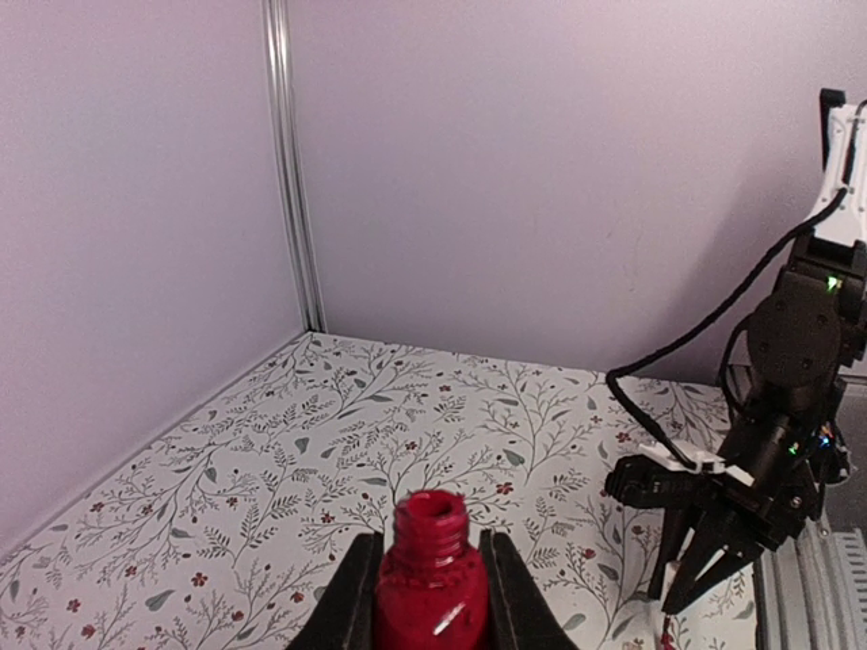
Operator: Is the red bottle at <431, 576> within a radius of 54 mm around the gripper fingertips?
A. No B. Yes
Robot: B
